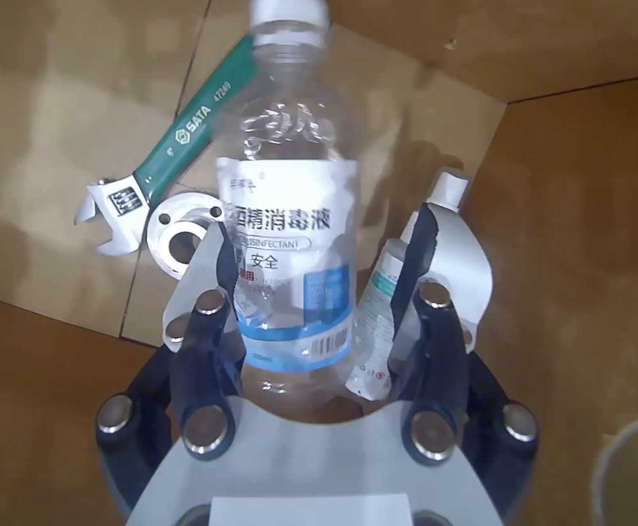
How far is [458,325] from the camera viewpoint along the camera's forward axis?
82 mm

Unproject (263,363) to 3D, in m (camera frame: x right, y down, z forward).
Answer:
(-0.024, 0.042, 0.129)

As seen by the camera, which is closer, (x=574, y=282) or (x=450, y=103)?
(x=574, y=282)

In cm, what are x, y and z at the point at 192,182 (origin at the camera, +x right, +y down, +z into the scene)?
(-7.5, -4.6, 17.0)

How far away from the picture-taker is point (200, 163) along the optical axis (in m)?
0.17

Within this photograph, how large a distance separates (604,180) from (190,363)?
14.3 cm

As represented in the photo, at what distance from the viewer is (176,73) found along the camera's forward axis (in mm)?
150

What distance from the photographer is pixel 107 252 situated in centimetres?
17.8

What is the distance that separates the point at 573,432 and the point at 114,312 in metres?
0.23

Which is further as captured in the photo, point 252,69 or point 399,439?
point 252,69

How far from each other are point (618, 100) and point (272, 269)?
0.14m

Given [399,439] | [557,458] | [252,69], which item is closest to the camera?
[399,439]

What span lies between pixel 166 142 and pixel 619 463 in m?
0.21

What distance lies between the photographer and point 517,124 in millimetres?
143

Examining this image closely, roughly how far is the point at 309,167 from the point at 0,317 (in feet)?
0.69

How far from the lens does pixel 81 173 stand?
0.537ft

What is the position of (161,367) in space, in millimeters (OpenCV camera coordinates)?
(-42, 28, 82)

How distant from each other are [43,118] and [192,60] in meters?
0.09

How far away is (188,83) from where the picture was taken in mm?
153

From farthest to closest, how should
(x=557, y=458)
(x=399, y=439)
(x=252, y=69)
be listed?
(x=252, y=69)
(x=557, y=458)
(x=399, y=439)

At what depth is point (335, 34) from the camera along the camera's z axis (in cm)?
14.7

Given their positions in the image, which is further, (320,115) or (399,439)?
(320,115)

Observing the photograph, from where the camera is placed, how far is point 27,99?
0.483 ft
